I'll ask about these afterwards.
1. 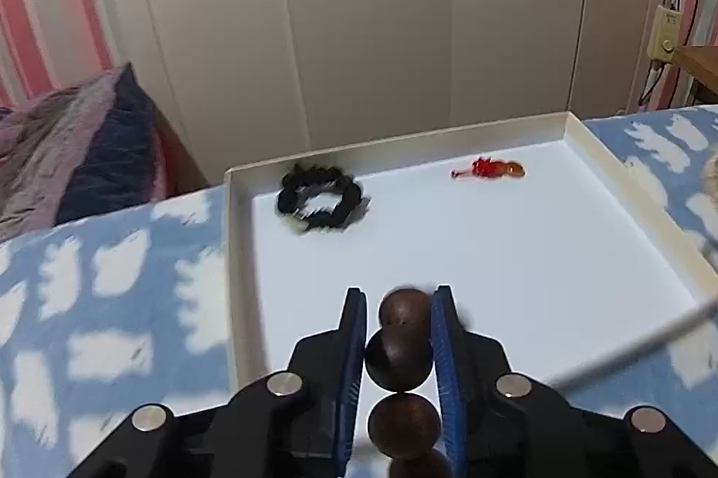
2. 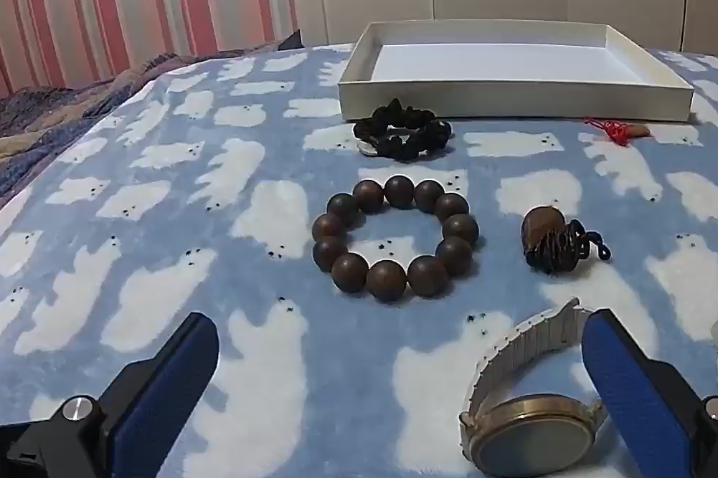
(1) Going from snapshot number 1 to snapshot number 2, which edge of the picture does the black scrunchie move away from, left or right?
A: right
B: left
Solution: B
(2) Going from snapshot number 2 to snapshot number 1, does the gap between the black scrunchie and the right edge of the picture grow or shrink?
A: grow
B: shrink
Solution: A
